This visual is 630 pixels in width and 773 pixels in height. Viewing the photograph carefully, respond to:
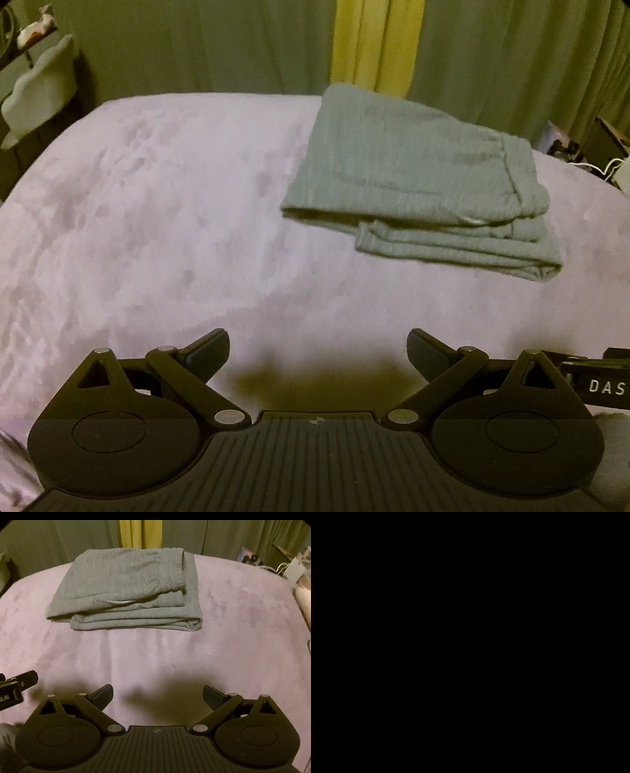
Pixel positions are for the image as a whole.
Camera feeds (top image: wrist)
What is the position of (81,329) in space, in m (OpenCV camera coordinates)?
(-0.273, 0.076, 0.246)

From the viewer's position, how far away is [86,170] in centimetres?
38.2

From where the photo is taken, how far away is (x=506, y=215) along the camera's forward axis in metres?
0.29

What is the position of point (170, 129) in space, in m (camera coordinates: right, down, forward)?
(-0.268, -0.235, 0.435)

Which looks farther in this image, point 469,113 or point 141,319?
point 469,113

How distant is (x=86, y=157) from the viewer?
40.1 centimetres

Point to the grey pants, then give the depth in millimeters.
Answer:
(418, 178), 307 millimeters

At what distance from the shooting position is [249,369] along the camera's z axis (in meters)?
0.25

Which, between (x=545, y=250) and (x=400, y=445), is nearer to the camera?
(x=400, y=445)

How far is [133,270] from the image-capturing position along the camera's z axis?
0.962ft

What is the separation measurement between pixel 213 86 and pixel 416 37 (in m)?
0.89

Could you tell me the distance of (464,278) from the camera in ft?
1.03

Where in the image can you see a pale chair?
(39, 90)

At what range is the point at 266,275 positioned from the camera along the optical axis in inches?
11.71

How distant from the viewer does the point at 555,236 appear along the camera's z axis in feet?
1.17

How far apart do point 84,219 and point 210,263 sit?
0.24 meters

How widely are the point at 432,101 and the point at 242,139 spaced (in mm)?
994

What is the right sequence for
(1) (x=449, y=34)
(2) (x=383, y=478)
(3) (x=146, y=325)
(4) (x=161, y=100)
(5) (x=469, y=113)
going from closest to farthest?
(2) (x=383, y=478)
(3) (x=146, y=325)
(4) (x=161, y=100)
(1) (x=449, y=34)
(5) (x=469, y=113)

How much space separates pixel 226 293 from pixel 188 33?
1.24 metres

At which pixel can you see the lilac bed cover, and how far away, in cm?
[158, 236], 31.8 cm
